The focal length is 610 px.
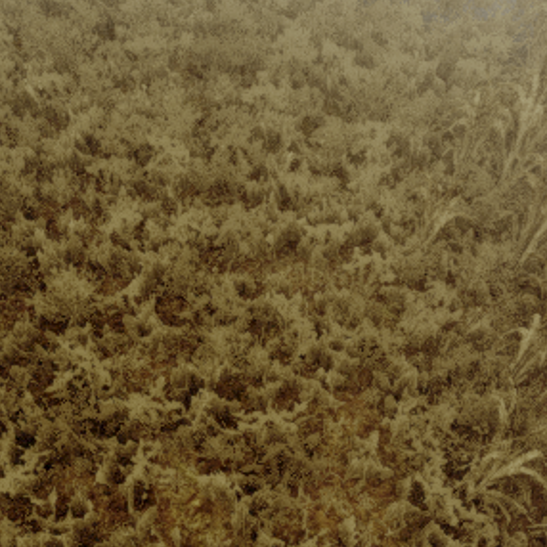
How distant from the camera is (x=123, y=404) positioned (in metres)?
5.12

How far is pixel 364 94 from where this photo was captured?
807 cm

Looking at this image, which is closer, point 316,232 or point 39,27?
point 316,232

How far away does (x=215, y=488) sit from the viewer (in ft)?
15.7

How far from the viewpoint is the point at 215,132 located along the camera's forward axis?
7424mm

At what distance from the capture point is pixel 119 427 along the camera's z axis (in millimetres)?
5273

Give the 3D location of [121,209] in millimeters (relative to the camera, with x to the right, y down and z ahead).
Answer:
(-1529, -629, 6368)

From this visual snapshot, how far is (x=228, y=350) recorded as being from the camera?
5.34 meters

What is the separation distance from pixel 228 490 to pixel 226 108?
506 cm

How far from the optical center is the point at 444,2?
31.8 feet

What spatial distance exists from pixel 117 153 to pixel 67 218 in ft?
3.13

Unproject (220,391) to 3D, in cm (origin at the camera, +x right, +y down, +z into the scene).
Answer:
(-47, 109, 554)

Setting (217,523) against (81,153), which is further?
(81,153)

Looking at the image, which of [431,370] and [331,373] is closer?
[331,373]

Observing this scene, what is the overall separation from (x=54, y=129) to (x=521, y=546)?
642 cm

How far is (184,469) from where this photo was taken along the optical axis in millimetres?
5055

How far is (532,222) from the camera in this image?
6.14 m

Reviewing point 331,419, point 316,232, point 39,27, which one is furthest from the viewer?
point 39,27

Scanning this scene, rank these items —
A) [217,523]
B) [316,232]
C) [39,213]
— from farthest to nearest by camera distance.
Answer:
1. [39,213]
2. [316,232]
3. [217,523]

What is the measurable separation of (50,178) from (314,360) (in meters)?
3.71

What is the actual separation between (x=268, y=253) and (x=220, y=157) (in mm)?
1192

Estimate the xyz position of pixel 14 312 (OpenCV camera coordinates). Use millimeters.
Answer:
(-2475, 398, 5990)

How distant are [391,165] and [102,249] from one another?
342 cm
